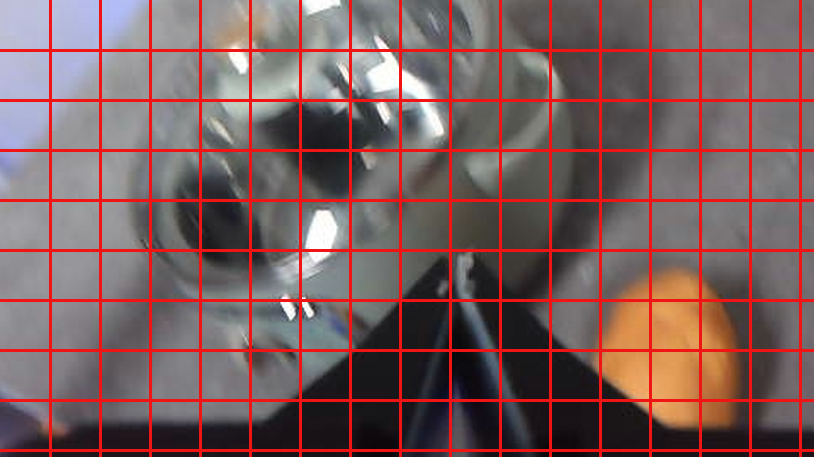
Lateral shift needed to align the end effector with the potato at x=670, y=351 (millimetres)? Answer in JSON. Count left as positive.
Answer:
{"left_mm": -95}
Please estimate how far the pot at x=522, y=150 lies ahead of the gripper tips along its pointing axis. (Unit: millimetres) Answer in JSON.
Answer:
{"estimate_mm": 216}
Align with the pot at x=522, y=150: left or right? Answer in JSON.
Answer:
{"estimate": "right"}
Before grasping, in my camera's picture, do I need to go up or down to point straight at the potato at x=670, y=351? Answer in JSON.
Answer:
{"estimate": "down"}
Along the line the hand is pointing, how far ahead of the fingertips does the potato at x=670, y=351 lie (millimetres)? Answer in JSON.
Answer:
{"estimate_mm": 167}
